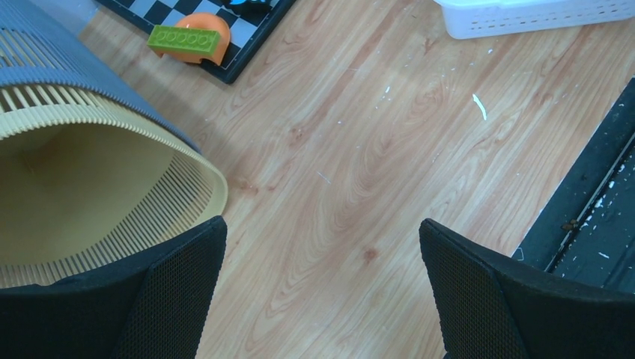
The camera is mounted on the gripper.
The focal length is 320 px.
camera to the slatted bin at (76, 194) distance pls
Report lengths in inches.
16.9
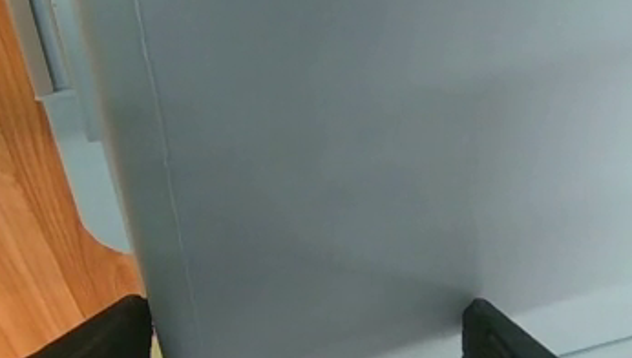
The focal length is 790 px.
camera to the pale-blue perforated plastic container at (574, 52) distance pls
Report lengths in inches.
4.4
